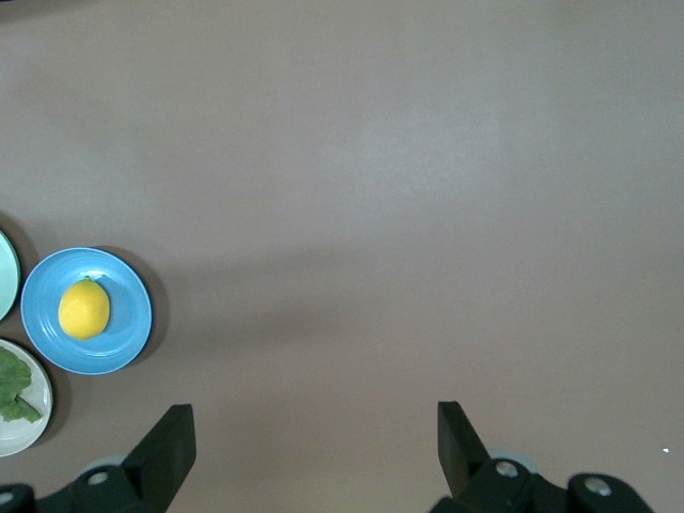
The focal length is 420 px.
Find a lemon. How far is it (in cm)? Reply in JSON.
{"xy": [82, 309], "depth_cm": 57.9}
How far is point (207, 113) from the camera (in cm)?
59.7
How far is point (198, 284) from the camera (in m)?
0.630
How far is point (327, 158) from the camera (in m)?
0.601
